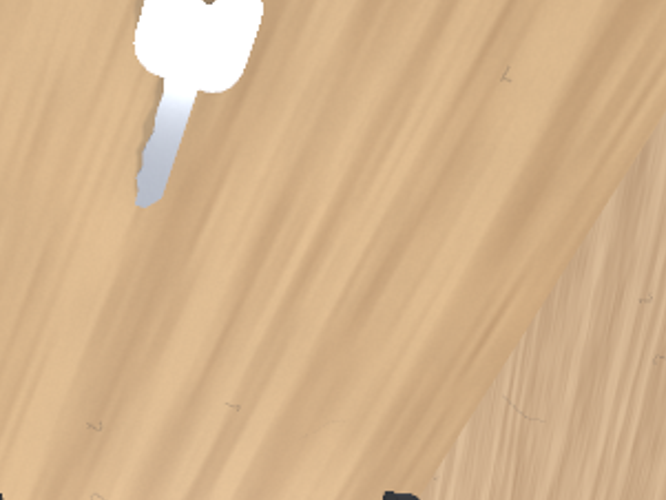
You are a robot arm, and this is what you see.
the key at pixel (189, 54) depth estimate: 141 mm
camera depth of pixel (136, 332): 160 mm
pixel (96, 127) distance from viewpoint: 146 mm
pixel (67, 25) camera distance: 139 mm
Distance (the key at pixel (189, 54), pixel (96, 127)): 23 mm
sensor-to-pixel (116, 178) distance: 149 mm
